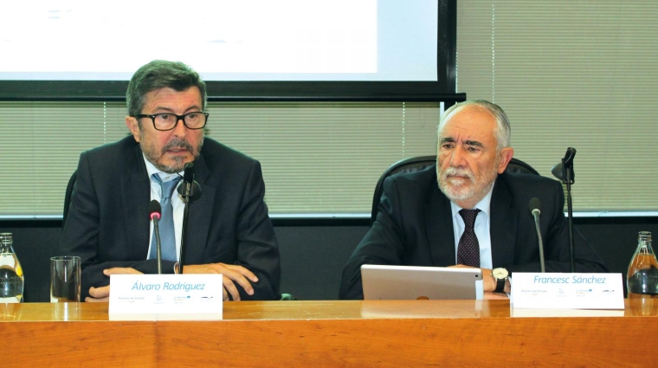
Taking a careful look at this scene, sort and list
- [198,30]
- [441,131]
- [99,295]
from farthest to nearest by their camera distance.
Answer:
[198,30], [441,131], [99,295]

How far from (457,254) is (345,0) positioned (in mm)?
2346

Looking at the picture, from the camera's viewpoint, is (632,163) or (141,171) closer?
(141,171)

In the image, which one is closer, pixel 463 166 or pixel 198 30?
pixel 463 166

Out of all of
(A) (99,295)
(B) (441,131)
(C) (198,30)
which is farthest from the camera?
(C) (198,30)

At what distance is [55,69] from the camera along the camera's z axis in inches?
285

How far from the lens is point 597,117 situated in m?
7.86

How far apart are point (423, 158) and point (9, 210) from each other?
2.50 m

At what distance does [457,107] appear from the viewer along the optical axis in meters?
5.60

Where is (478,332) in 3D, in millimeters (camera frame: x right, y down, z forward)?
(315, 314, 3123)

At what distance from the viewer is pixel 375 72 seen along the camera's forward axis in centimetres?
749

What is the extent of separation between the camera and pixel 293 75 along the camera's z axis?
7418mm

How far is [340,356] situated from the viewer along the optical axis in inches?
121

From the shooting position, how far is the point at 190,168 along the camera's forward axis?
473 centimetres

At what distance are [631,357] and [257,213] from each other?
103 inches

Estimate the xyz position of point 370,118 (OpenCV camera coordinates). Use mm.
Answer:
(215, -344, 7738)

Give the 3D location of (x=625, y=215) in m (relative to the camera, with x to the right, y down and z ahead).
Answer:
(1.59, 0.17, 7.93)

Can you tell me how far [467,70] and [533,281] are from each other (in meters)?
4.42

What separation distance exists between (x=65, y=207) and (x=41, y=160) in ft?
6.12

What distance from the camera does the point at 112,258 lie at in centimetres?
541

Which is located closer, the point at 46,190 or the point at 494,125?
the point at 494,125

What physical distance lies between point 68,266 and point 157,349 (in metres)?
0.95

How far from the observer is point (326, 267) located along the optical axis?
769 centimetres
